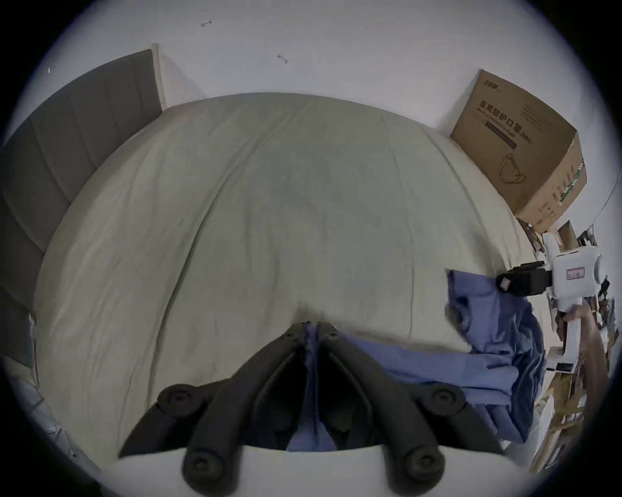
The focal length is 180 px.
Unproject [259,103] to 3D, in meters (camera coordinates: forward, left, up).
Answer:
(0.474, 0.172, 0.489)

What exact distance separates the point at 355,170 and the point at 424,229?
0.15 m

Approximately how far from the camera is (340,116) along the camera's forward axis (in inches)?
18.05

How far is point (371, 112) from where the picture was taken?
0.55 meters

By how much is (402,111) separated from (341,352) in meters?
1.01

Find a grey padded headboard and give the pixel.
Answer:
(67, 152)

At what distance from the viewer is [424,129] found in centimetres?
60.3

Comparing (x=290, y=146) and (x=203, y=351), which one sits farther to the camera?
(x=290, y=146)

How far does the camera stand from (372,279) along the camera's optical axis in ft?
0.62

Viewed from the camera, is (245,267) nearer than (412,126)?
Yes

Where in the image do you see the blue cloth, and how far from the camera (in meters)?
(438, 363), 0.140 meters

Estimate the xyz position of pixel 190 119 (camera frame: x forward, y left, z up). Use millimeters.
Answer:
(390, 372, 400)

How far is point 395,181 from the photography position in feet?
0.97

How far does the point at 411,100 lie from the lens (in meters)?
0.59

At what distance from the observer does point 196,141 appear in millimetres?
306

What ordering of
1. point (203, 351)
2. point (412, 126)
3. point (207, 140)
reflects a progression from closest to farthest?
point (203, 351)
point (207, 140)
point (412, 126)

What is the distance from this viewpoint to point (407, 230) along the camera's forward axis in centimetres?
23.5

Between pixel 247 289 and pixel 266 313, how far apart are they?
29 mm

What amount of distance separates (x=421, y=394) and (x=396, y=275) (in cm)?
16.2
